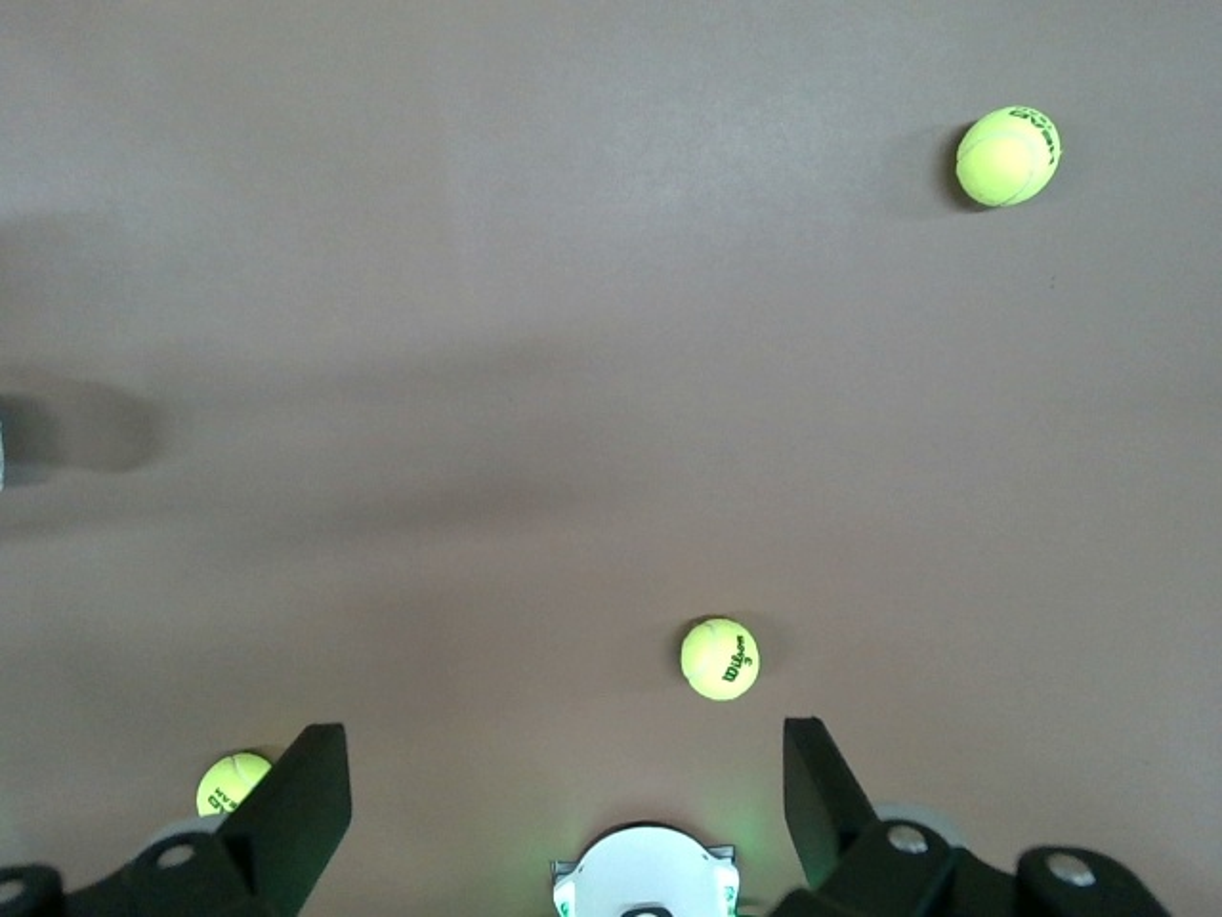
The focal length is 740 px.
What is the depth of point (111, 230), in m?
0.573
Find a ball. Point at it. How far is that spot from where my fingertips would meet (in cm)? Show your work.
Where the fingertips would meet: pixel (567, 730), depth: about 16.4 cm
Ball: pixel (1007, 157), depth: about 51.8 cm
Ahead = object depth - fingertip depth = 51.8 - 16.4 = 35.4 cm
Right of the fingertips: about 28.8 cm
Down from the fingertips: about -27.5 cm
Distance = sqrt(ahead^2 + right^2 + down^2) = sqrt(35.4^2 + 28.8^2 + (-27.5)^2) = 53.3 cm
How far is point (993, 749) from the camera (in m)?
0.724
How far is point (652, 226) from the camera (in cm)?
57.7
